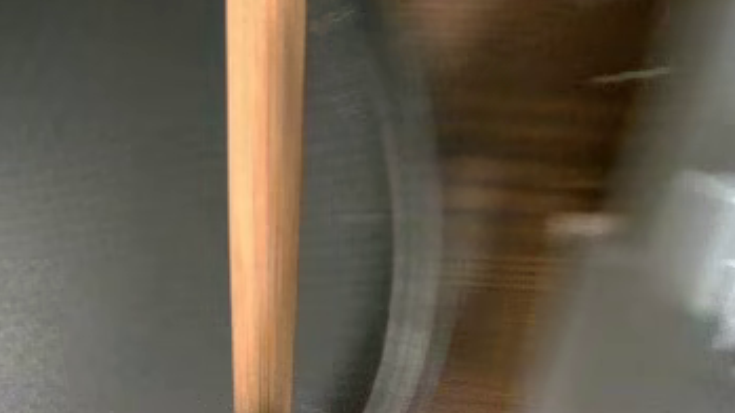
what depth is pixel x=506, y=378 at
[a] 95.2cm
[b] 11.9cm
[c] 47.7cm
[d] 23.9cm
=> d
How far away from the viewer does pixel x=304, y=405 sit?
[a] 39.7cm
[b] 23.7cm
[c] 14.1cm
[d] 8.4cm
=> b
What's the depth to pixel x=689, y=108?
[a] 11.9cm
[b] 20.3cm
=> b
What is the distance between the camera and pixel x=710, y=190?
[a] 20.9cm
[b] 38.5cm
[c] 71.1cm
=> a
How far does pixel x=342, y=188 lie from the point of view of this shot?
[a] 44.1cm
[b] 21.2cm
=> b
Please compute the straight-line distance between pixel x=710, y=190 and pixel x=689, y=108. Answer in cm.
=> 2.4cm.
